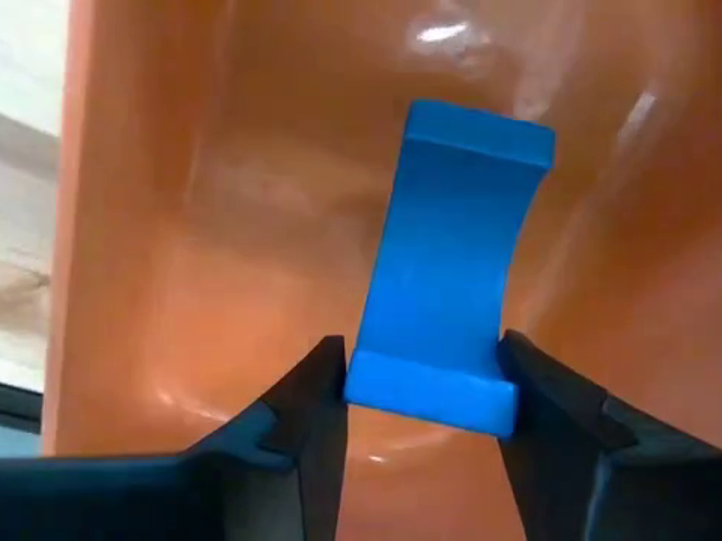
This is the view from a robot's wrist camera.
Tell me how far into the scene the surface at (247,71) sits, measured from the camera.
about 4.6 inches
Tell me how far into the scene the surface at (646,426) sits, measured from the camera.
about 2.5 inches
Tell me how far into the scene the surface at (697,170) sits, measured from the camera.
about 4.8 inches
